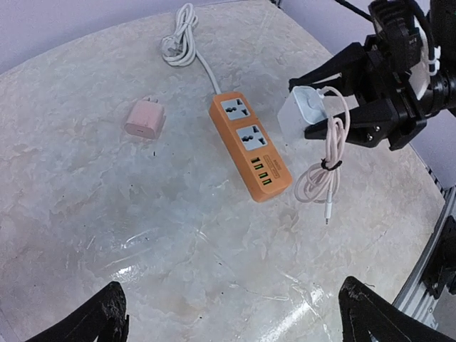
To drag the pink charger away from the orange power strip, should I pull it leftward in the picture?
Yes
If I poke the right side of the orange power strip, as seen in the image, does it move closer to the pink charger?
Yes
